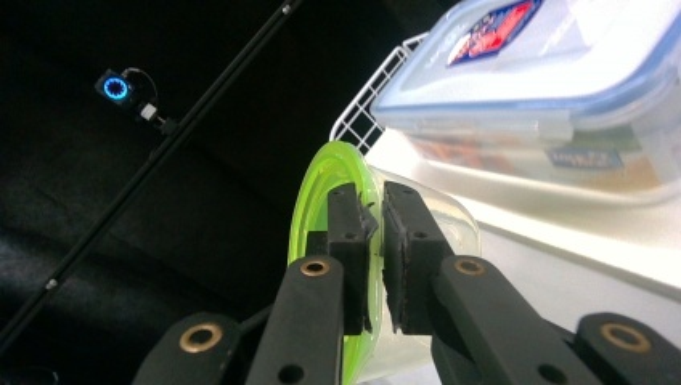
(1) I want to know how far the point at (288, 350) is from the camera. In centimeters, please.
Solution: 5.2
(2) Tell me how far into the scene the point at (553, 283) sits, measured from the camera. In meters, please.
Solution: 0.174
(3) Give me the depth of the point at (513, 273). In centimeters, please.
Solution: 19.3
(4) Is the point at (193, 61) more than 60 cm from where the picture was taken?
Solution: Yep
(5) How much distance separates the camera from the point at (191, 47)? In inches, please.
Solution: 41.5
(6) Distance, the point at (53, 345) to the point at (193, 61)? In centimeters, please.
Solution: 96.4
